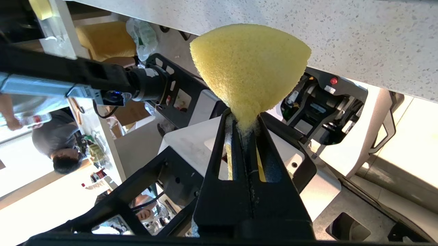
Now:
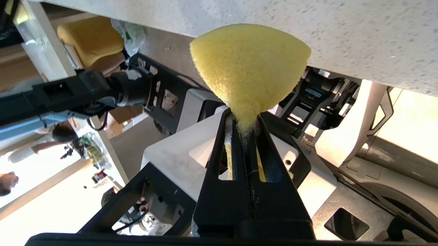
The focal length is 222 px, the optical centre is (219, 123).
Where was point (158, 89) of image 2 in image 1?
[173, 88]
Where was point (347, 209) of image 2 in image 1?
[349, 213]
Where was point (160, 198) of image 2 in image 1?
[177, 179]
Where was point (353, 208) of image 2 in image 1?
[355, 213]
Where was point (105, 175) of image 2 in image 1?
[104, 174]
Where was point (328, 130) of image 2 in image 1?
[330, 145]
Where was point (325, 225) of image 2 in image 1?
[326, 229]
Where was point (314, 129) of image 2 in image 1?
[316, 145]
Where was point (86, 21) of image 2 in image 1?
[102, 25]
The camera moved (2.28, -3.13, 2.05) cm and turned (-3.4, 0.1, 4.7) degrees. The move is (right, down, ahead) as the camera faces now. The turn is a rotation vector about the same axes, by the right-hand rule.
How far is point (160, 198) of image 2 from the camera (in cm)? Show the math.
Same point in image 1: (177, 179)
Lens distortion: small
Corrected for the turn = (177, 179) rotated by (3.4, -0.1, -4.7) degrees = (181, 168)
Shift in y = 168 - 198 = -30 px
Pixels from centre = 168 - 123 = 45 px
Depth = (focal length * move down - pixels from centre * move ahead) / shift = (222 * (-3.13) - 45 * 2.05) / (-30) = (-694.86 - 92.25) / (-30) = -787.11 / (-30) = 26.2 cm
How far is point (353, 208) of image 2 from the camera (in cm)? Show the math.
Same point in image 1: (355, 213)
Lens distortion: small
Corrected for the turn = (355, 213) rotated by (3.4, -0.1, -4.7) degrees = (358, 187)
Shift in y = 187 - 208 = -21 px
Pixels from centre = 187 - 123 = 64 px
Depth = (focal length * move down - pixels from centre * move ahead) / shift = (222 * (-3.13) - 64 * 2.05) / (-21) = (-694.86 - 131.2) / (-21) = -826.06 / (-21) = 39.3 cm
